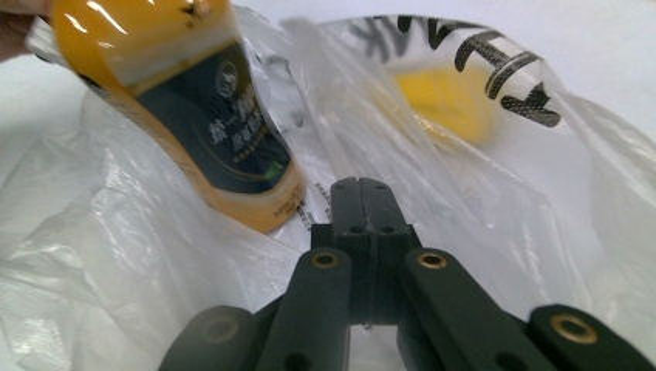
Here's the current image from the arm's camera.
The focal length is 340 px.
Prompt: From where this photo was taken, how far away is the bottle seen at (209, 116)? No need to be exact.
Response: around 128 mm

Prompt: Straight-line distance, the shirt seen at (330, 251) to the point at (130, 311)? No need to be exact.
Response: I can't spot any shirt.

